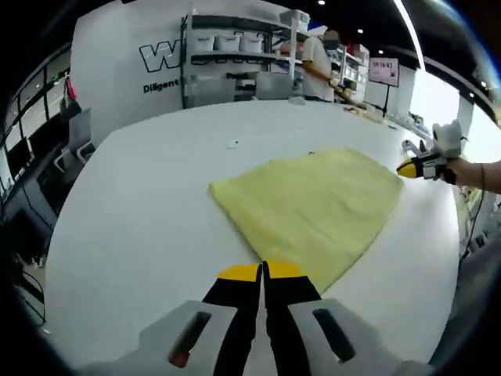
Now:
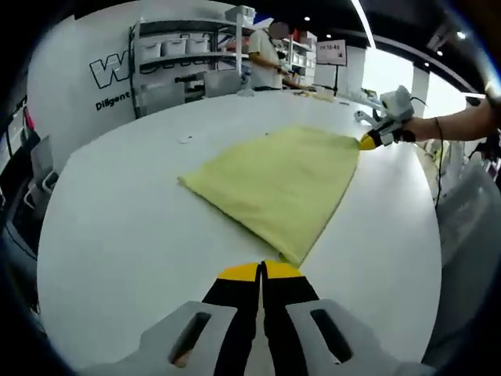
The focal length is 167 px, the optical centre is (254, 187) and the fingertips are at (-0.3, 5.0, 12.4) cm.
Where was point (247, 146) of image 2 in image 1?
[291, 164]
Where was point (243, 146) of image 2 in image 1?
[284, 163]
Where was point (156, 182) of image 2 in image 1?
[185, 185]
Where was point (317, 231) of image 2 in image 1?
[342, 269]
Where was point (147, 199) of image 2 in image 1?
[172, 201]
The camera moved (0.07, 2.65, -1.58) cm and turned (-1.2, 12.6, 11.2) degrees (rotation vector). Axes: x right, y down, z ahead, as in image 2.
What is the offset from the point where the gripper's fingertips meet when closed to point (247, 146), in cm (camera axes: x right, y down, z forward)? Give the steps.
Match in image 1: (291, 164)
Lens distortion: small
Without the rotation = (291, 164) rotated by (1.2, -12.6, -11.2) degrees = (249, 158)
Parallax in y = 158 - 146 = 12 px
Pixels from centre = 158 - 187 = -29 px
Depth = (focal length * move down - pixels from centre * move ahead) / parallax = (167 * 2.65 - (-29) * (-1.58)) / 12 = (442.55 - 45.82) / 12 = 396.73 / 12 = 33.1 cm
Right of the camera ≈ -1.4 cm
Down from the camera ≈ -8.3 cm
Offset = (right, down, depth) - fingertips = (-1.4, -8.3, 33.1) - (-0.3, 5.0, 12.4) = (-1.1, -13.3, 20.7) cm
Is that point where the fingertips would close? no
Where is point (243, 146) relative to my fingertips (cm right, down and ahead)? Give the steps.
Match in image 1: (284, 163)
Lens distortion: small
Without the rotation = (284, 163) rotated by (1.2, -12.6, -11.2) degrees = (242, 158)
Parallax in y = 158 - 146 = 12 px
Pixels from centre = 158 - 187 = -29 px
Depth = (focal length * move down - pixels from centre * move ahead) / parallax = (167 * 2.65 - (-29) * (-1.58)) / 12 = (442.55 - 45.82) / 12 = 396.73 / 12 = 33.1 cm
Right of the camera ≈ -2.2 cm
Down from the camera ≈ -8.3 cm
Offset = (right, down, depth) - fingertips = (-2.2, -8.3, 33.1) - (-0.3, 5.0, 12.4) = (-1.9, -13.3, 20.7) cm
Is that point where the fingertips would close? no
